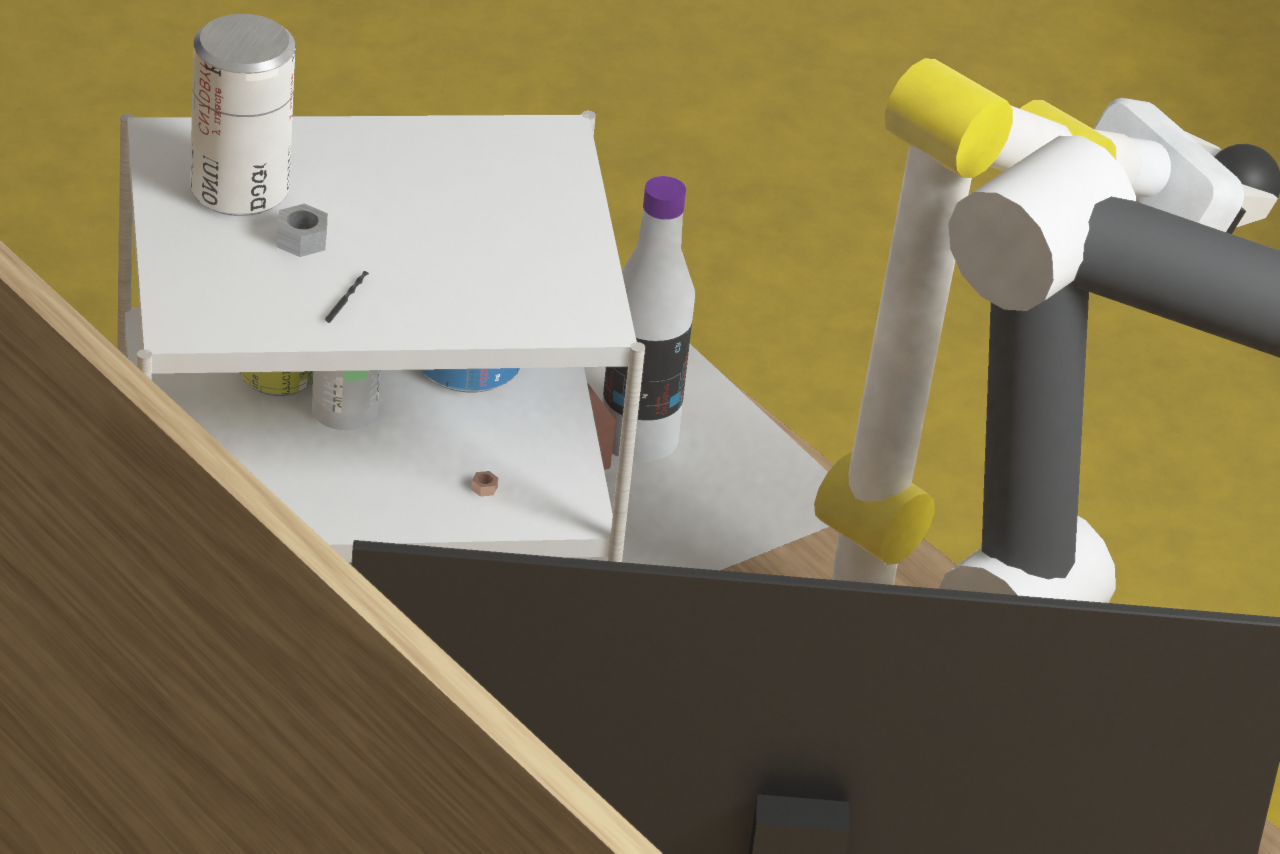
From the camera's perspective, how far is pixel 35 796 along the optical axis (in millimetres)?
2825

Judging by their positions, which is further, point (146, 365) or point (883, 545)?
point (883, 545)

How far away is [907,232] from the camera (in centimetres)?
293.1

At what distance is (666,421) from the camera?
3.304 metres

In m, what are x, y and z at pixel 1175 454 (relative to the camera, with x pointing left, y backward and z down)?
(-0.551, -4.569, 0.028)

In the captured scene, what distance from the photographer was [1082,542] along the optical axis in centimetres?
296.0

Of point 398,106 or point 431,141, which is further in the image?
point 398,106

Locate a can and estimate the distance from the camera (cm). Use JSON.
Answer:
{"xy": [242, 114], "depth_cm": 288.7}

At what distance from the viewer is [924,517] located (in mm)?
3083

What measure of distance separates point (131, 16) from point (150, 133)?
2054mm

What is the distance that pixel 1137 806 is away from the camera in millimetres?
2643

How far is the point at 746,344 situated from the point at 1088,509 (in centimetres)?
41.6

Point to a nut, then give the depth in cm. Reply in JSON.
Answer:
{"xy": [302, 230], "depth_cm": 290.9}

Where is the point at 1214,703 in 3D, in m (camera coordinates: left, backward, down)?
(-0.335, -2.589, 0.161)

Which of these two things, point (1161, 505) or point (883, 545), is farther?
point (1161, 505)

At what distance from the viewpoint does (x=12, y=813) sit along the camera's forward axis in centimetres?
286.4

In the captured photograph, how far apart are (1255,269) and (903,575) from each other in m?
0.547

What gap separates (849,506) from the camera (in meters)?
3.066

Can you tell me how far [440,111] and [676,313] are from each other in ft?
5.694
